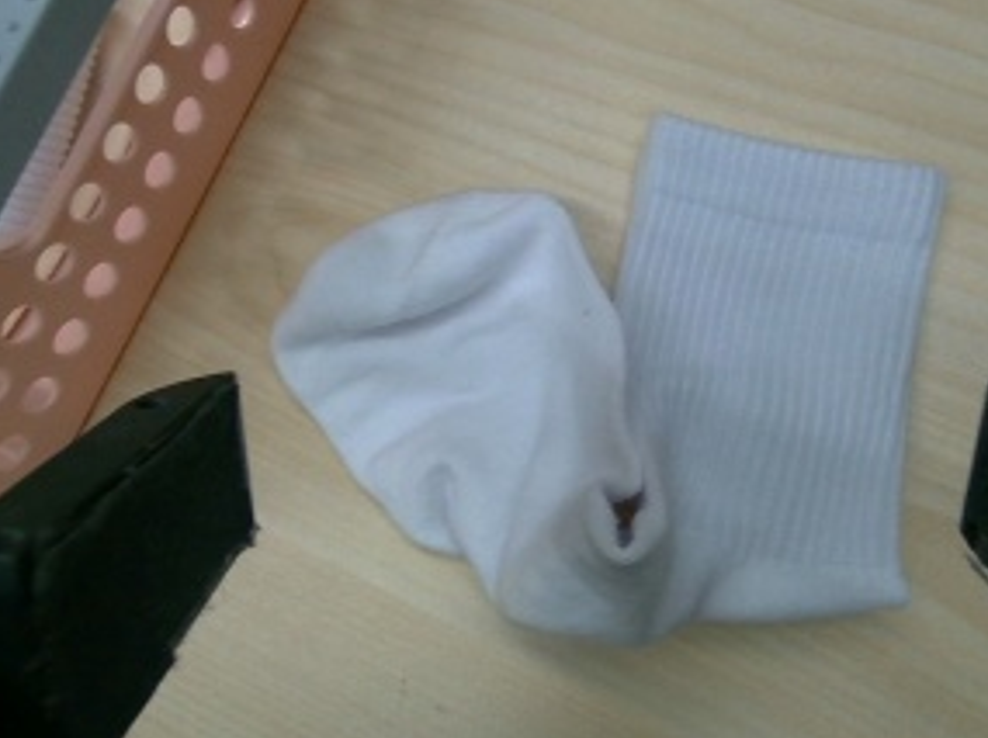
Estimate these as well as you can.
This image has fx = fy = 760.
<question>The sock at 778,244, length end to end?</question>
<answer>4.5 inches</answer>
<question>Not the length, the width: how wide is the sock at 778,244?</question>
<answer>2.6 inches</answer>
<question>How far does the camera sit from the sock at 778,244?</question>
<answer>7.3 inches</answer>
